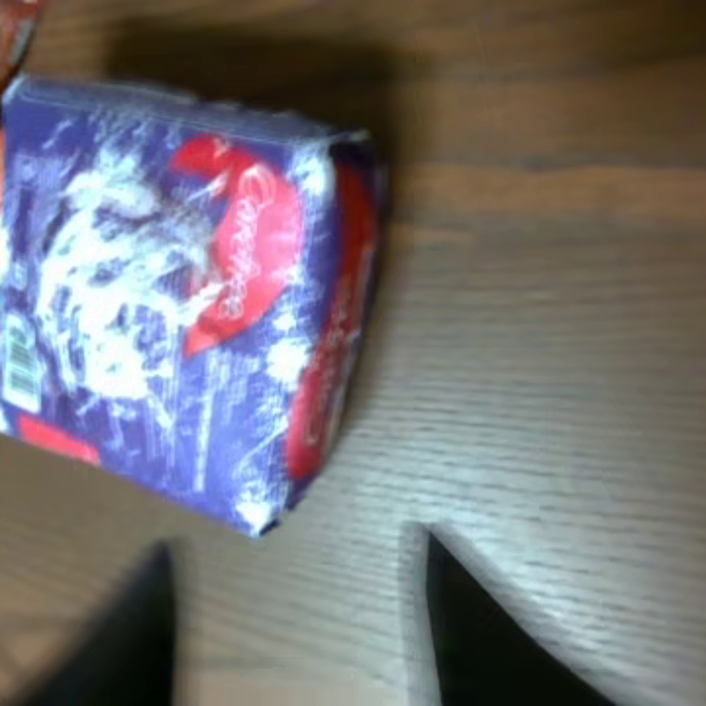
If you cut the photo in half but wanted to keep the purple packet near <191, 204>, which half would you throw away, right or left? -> right
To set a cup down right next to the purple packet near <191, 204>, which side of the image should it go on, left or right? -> left
